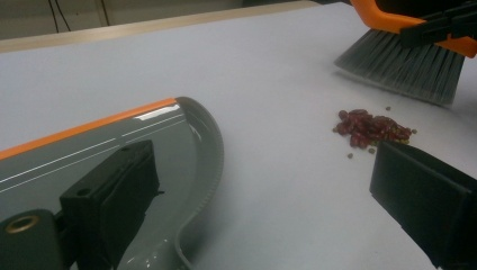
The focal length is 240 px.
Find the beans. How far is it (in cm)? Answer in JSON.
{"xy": [371, 127], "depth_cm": 24.1}
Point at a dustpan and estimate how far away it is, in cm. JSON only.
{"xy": [83, 146], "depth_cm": 19.6}
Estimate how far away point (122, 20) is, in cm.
131.8
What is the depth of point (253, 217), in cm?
16.9
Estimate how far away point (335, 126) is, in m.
0.25
